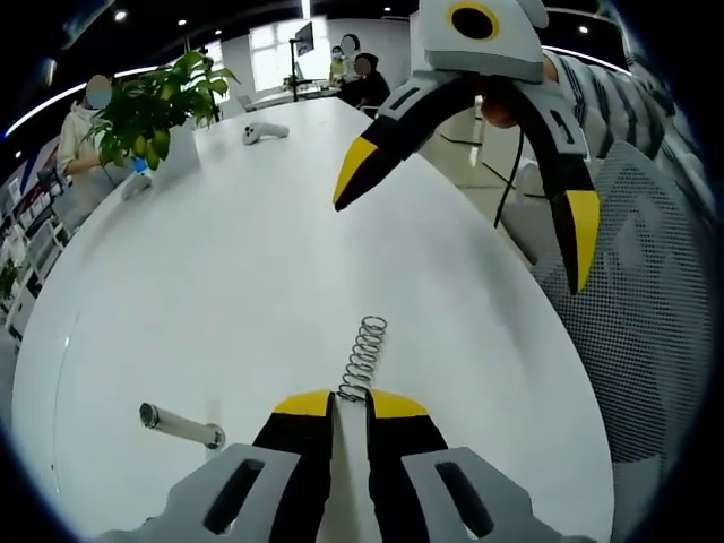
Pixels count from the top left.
Point x=240, y=92 lies at roughly 3.303 m from the camera.
The distance from point x=240, y=92 to point x=432, y=385 is 5.595 m.
The distance between the lens and point x=432, y=385 is 0.124 m.
